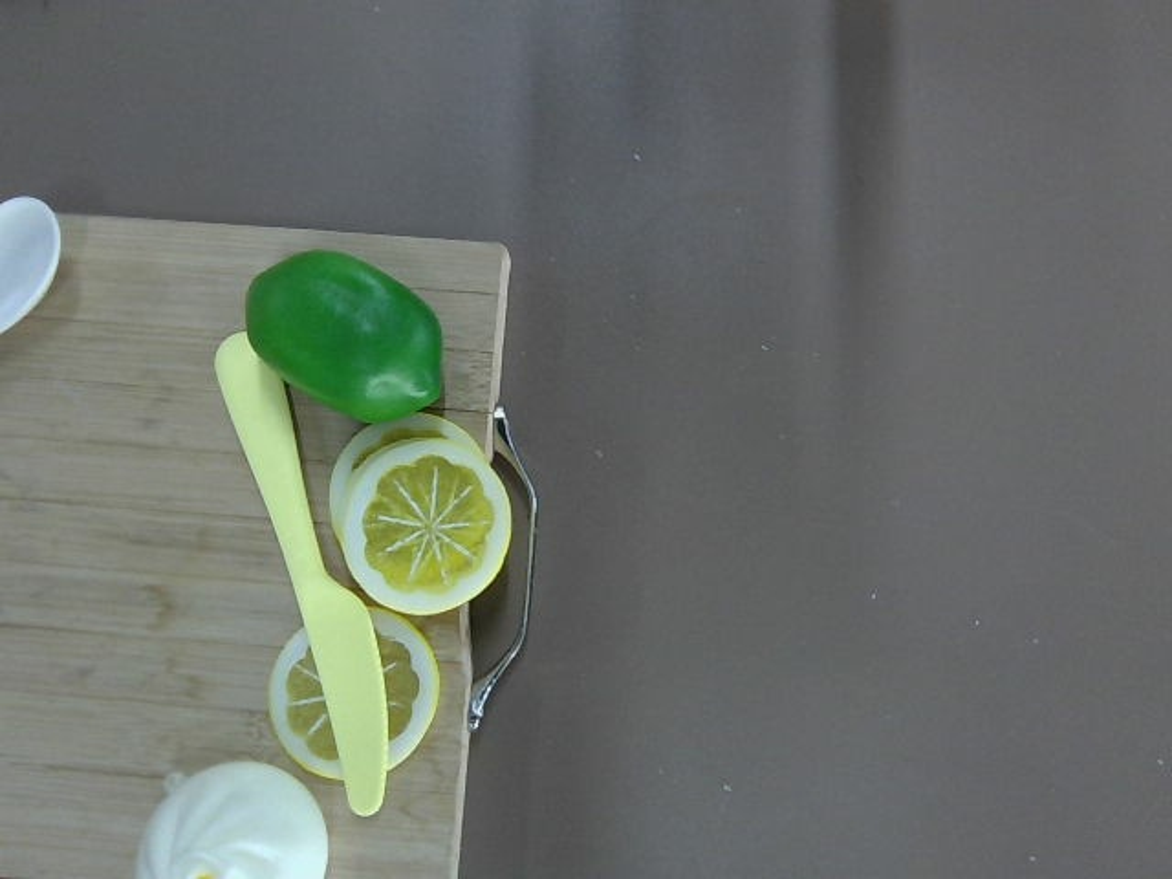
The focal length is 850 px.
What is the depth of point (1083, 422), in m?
0.325
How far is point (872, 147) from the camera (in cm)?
34.0
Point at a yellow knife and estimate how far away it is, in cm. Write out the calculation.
Pixel: (339, 630)
Opposite edges: (243, 333), (384, 790)
Apparent size = √((384 - 243)² + (790 - 333)²) = 478 px
Actual size ≈ 16.9 cm
Distance from the camera = focal length · actual size / apparent size = 850 · 16.9 / 478 = 30.1 cm
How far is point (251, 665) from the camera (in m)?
0.300
